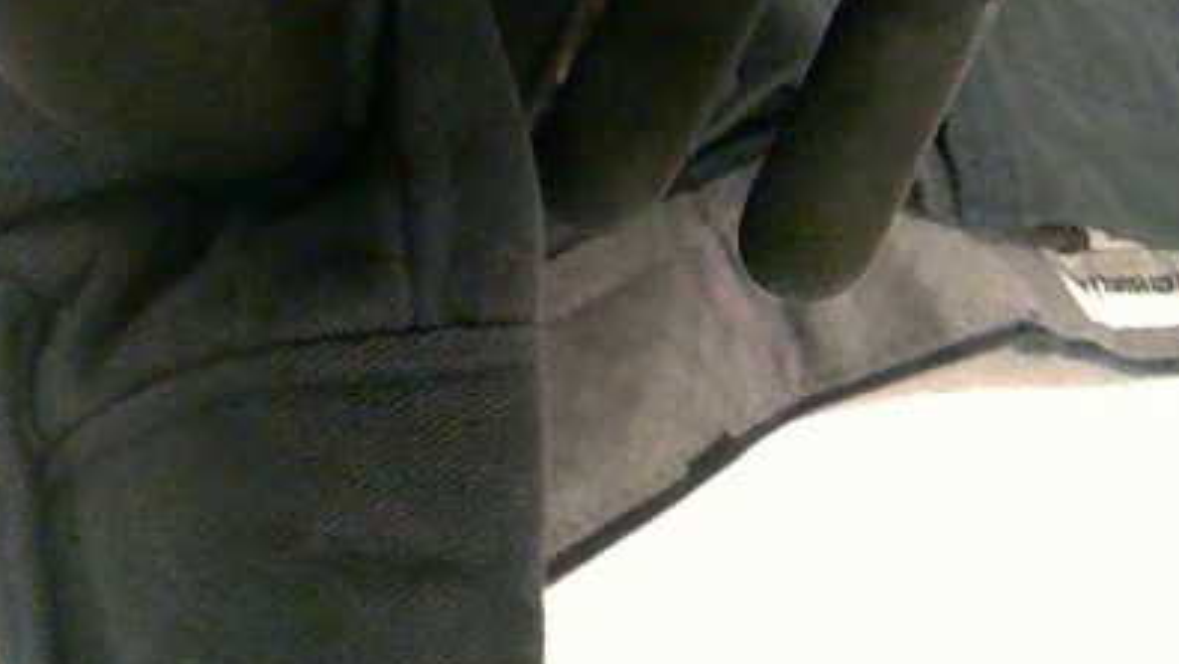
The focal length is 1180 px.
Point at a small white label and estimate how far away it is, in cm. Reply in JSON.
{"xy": [1132, 287], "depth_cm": 23.2}
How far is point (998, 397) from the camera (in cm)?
21.7
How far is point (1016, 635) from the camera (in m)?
0.201
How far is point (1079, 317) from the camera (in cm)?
22.5
